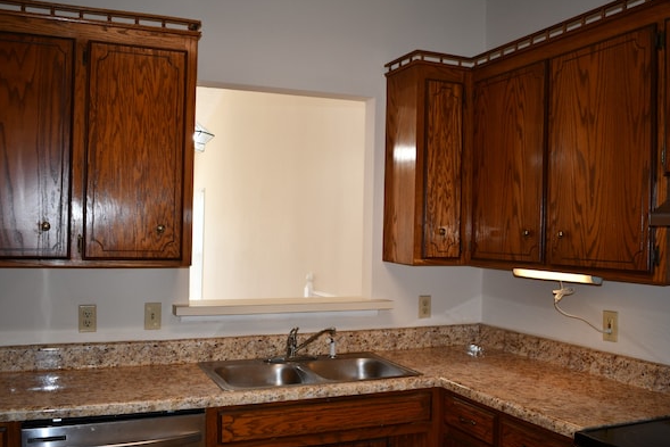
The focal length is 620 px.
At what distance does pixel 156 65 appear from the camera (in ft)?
7.88

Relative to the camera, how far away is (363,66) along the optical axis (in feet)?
10.4

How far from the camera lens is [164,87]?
7.90ft

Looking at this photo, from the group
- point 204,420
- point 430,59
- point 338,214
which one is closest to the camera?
point 204,420

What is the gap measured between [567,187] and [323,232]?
242 cm

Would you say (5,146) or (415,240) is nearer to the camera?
(5,146)

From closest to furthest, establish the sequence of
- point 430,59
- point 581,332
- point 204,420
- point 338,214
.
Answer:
point 204,420
point 581,332
point 430,59
point 338,214

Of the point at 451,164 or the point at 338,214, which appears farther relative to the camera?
the point at 338,214

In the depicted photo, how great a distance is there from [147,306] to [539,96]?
1.90 m

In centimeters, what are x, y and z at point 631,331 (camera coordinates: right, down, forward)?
(120, 44, 246)

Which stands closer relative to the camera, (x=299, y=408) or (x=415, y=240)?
(x=299, y=408)

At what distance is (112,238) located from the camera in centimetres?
235

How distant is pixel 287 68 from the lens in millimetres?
3006

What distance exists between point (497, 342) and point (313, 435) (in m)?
1.28

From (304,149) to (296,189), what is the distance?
0.33 meters

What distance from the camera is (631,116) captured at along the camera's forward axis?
6.90ft

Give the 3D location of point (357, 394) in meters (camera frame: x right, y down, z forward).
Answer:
(0.09, 0.67, 2.40)

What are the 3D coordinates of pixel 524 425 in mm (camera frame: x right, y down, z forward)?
(664, 708, 2136)

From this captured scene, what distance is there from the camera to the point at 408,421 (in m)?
2.52

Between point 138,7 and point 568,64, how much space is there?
1832mm

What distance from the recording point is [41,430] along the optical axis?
2.01 metres

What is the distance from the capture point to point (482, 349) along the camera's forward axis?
3.15 m

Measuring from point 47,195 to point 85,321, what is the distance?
0.62 metres
